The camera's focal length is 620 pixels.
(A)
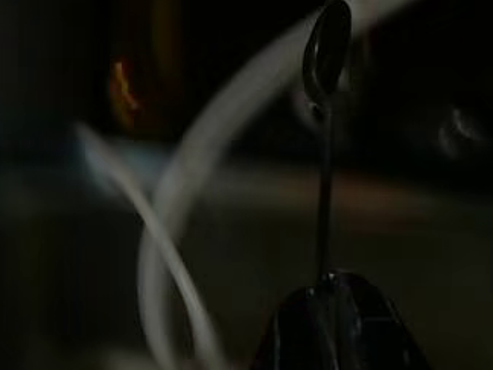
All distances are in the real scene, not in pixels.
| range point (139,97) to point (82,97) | 4 centimeters |
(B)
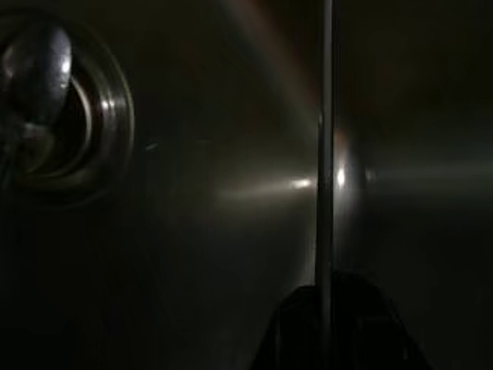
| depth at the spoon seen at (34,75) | 32 centimeters |
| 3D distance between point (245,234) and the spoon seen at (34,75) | 18 centimeters |
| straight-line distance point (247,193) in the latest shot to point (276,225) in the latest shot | 3 centimeters |
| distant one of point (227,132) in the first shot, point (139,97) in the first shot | point (139,97) in the first shot |
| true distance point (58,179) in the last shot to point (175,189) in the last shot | 8 centimeters |
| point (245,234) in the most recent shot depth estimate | 43 centimeters |
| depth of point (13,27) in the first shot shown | 38 centimeters |
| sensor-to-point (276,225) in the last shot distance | 45 centimeters |
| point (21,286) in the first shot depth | 44 centimeters |
